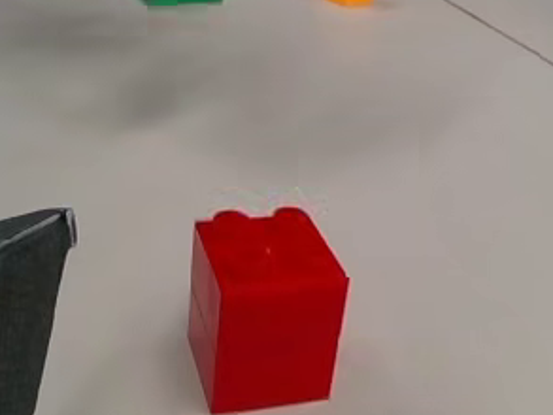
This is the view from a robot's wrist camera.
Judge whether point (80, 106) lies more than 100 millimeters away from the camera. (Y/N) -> Y
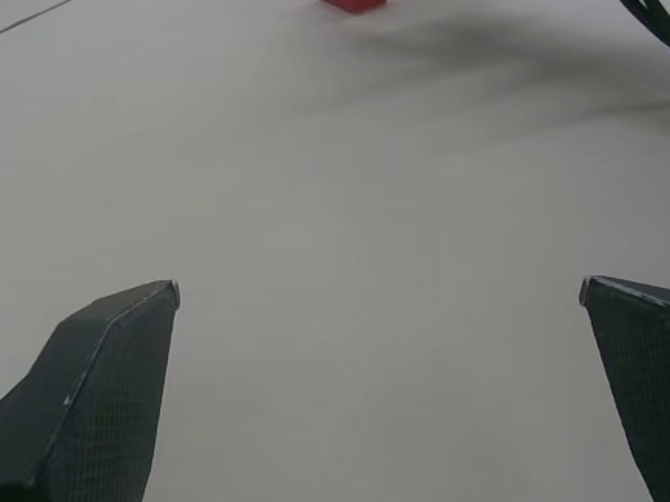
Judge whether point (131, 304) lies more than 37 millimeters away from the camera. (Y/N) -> Y
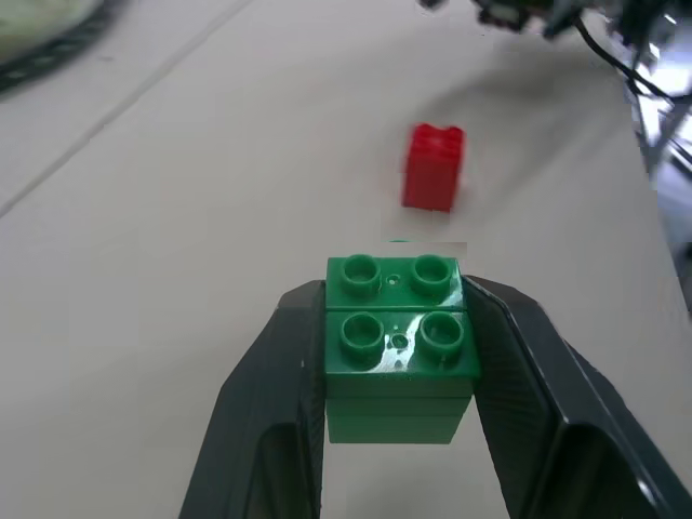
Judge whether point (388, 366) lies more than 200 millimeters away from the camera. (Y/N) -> N
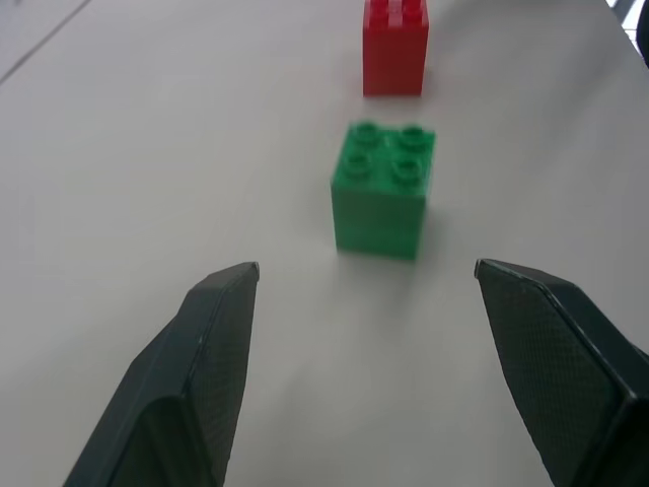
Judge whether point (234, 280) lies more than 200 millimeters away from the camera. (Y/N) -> N
